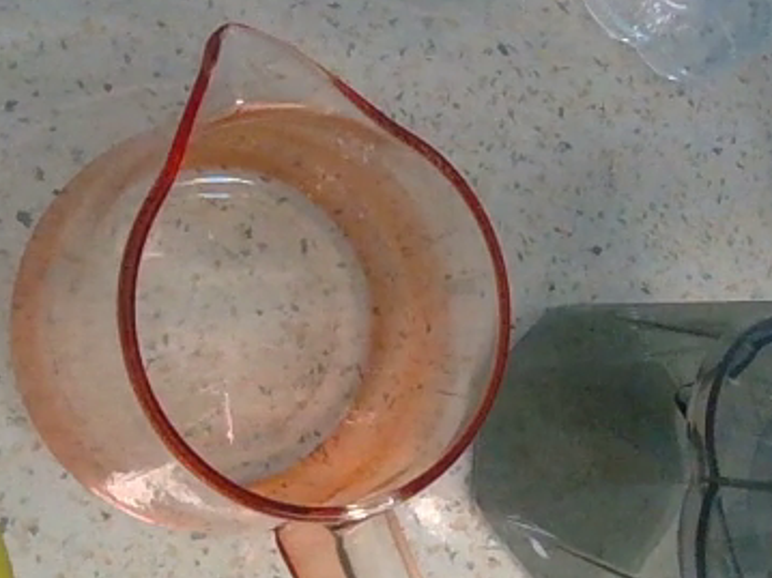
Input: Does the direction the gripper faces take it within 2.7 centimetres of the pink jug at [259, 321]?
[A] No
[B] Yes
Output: [A] No
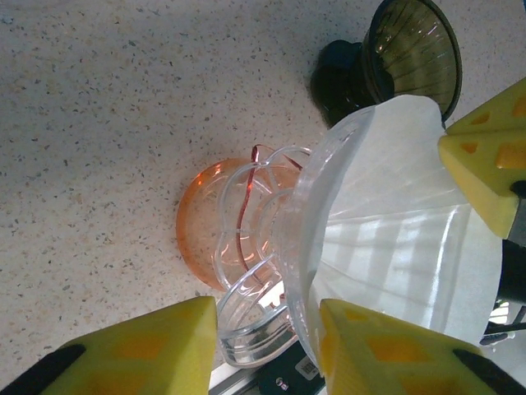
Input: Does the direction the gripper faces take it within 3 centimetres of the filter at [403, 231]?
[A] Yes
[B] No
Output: [B] No
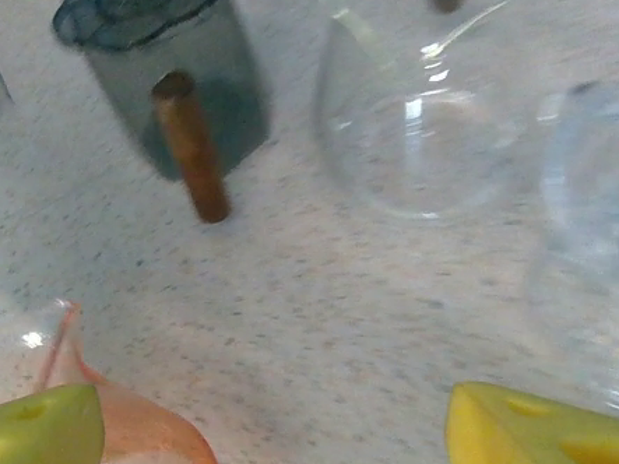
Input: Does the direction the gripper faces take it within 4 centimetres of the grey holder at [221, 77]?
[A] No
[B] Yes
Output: [B] Yes
